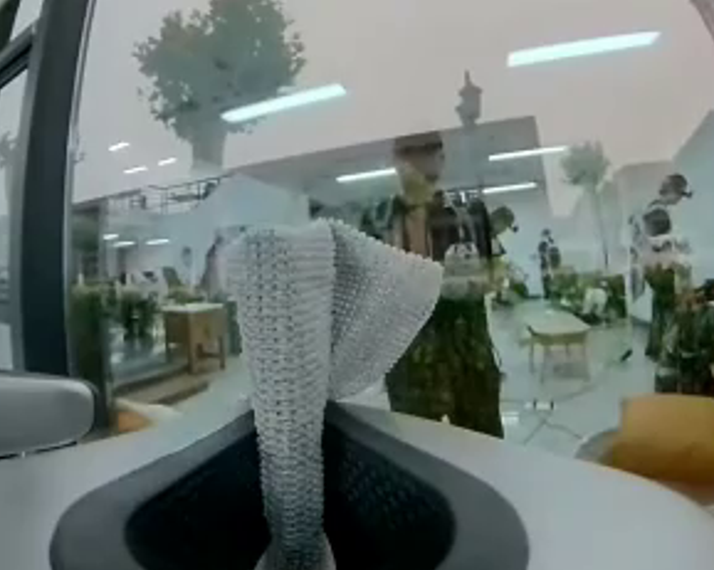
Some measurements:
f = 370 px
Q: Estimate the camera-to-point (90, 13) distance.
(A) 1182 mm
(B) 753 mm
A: (B) 753 mm
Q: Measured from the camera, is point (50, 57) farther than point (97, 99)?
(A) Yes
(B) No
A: (B) No
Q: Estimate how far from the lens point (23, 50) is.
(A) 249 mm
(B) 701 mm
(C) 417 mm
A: (B) 701 mm
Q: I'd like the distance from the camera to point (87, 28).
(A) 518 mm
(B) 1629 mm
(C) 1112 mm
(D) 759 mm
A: (D) 759 mm
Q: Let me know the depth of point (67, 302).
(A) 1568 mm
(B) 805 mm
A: (B) 805 mm
